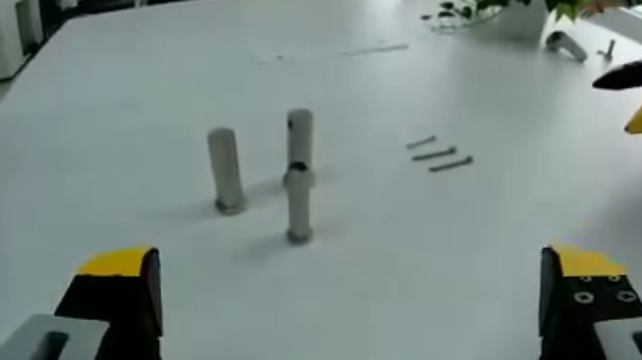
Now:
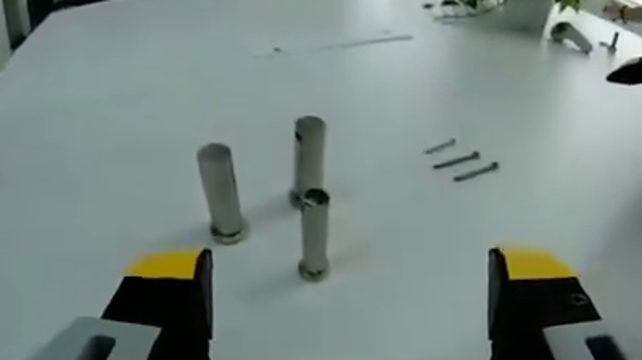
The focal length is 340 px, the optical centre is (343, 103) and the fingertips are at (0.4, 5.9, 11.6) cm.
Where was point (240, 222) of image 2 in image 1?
[240, 197]
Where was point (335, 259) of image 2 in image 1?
[318, 229]
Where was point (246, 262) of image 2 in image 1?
[243, 230]
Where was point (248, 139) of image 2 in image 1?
[250, 131]
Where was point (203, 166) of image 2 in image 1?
[212, 147]
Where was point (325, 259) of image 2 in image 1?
[309, 228]
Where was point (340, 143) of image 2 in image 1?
[331, 137]
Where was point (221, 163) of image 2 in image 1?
[226, 145]
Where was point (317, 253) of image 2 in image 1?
[302, 223]
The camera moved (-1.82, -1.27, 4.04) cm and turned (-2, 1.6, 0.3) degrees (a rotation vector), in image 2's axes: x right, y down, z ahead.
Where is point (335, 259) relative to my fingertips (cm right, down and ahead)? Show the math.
In image 1: (318, 229)
Lens distortion: too large to triangulate
Depth by eye ≈ 19.3 cm
Right of the camera ≈ -0.5 cm
Down from the camera ≈ 9.6 cm
Offset = (right, down, depth) - fingertips = (-0.5, 9.6, 19.3) - (0.4, 5.9, 11.6) = (-0.9, 3.7, 7.7) cm
Is that point where the fingertips would close? no
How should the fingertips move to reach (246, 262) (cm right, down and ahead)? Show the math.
In image 1: (243, 230)
Lens distortion: too large to triangulate
Depth by eye ≈ 18.2 cm
Right of the camera ≈ -5.8 cm
Down from the camera ≈ 9.6 cm
Offset = (right, down, depth) - fingertips = (-5.8, 9.6, 18.2) - (0.4, 5.9, 11.6) = (-6.2, 3.7, 6.6) cm
Is that point where the fingertips would close? no
